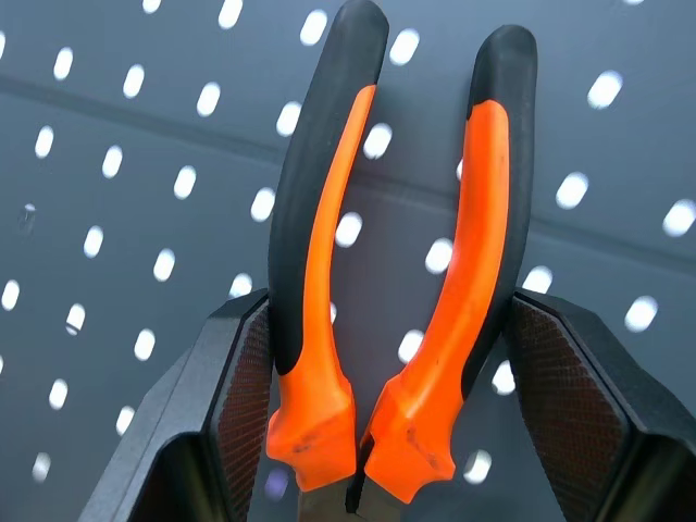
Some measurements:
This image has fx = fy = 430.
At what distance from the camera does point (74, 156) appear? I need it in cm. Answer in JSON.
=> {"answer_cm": 12.6}
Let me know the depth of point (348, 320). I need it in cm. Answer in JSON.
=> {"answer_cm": 10.9}
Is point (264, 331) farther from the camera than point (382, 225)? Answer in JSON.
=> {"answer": false}
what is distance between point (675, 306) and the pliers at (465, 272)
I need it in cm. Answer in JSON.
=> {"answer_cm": 5.6}
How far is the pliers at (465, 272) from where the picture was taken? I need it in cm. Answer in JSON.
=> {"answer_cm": 8.8}
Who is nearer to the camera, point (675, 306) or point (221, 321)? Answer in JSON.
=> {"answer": "point (221, 321)"}
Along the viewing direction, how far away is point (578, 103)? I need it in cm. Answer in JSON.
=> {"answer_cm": 10.3}
